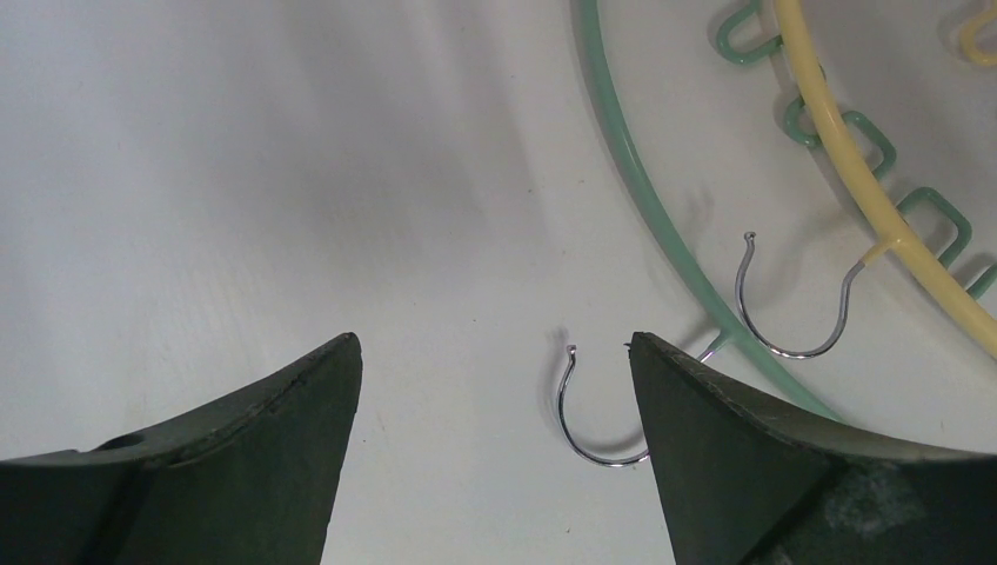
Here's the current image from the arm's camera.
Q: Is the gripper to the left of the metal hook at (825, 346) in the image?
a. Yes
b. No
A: a. Yes
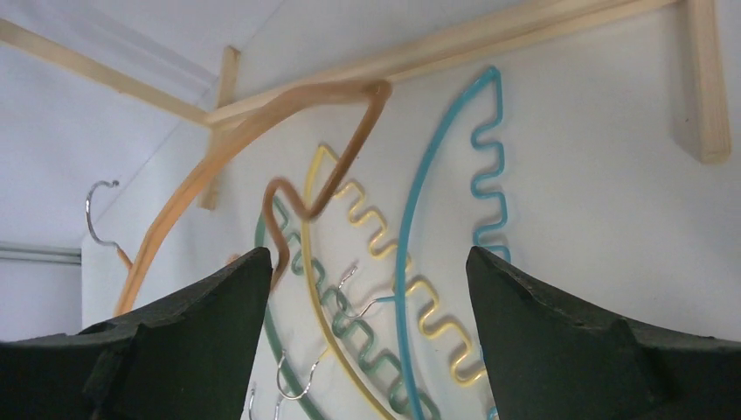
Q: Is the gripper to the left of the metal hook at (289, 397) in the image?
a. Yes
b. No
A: b. No
